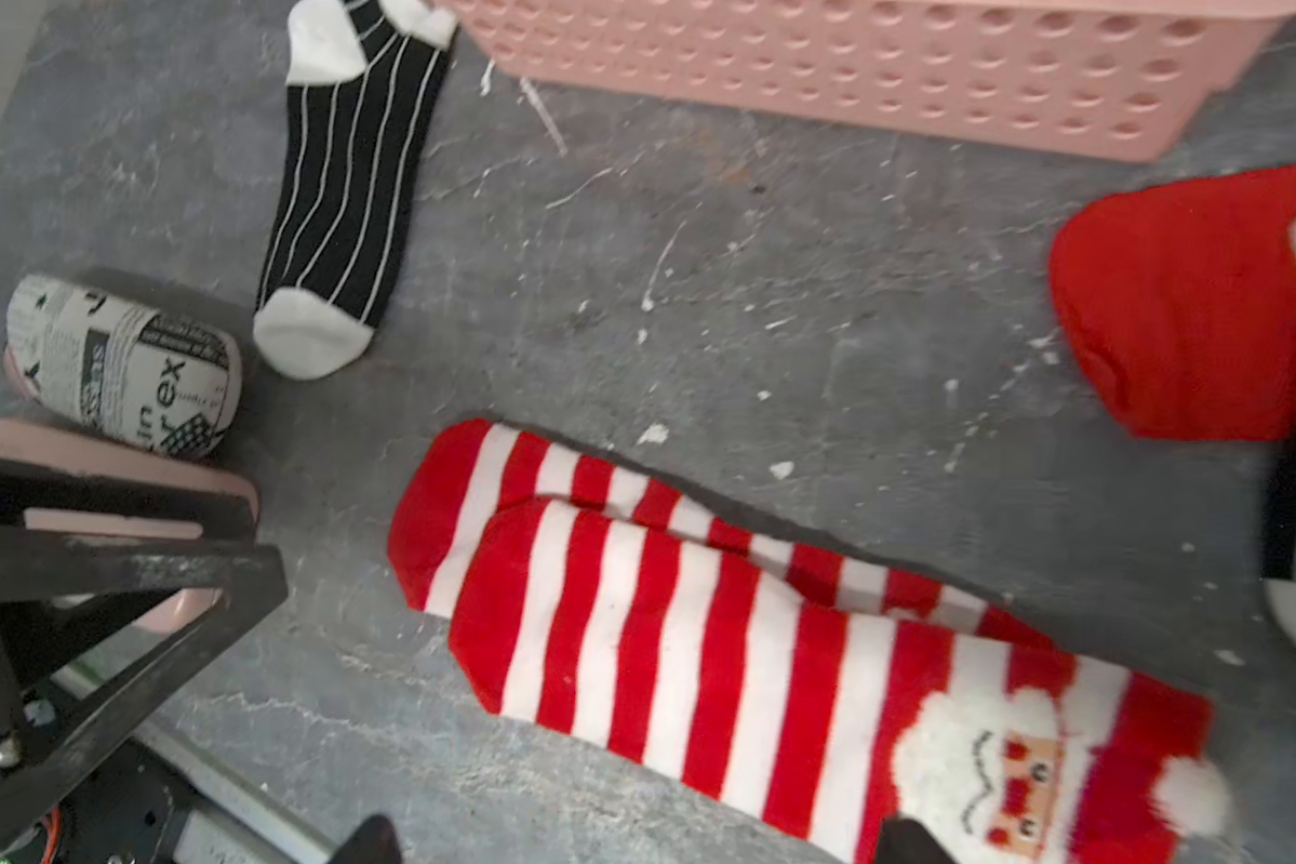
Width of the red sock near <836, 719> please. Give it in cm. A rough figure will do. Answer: ~7 centimetres
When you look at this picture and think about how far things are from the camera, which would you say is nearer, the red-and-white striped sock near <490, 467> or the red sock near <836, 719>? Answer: the red sock
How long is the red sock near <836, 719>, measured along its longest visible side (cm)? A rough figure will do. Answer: ~24 centimetres
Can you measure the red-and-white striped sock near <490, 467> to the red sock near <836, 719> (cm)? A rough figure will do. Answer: ~16 centimetres
